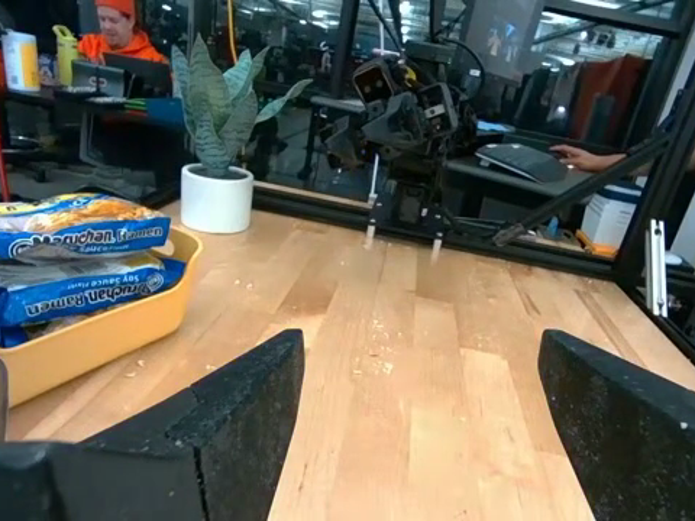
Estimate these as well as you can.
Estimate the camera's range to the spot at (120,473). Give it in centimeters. Depth: 4.5 centimeters.
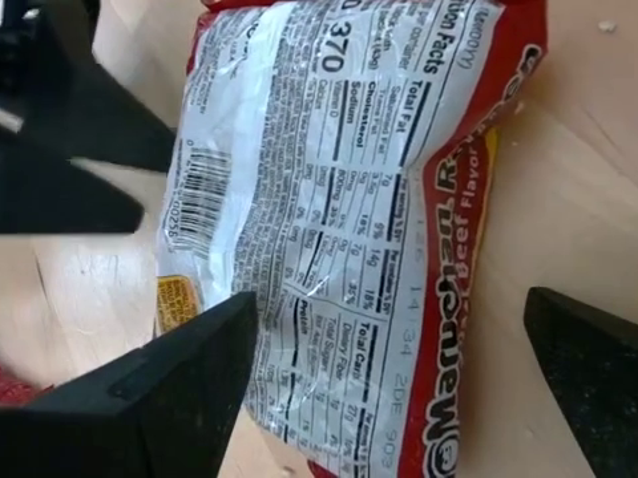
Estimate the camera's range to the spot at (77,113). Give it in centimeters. Depth: 17.8 centimeters.
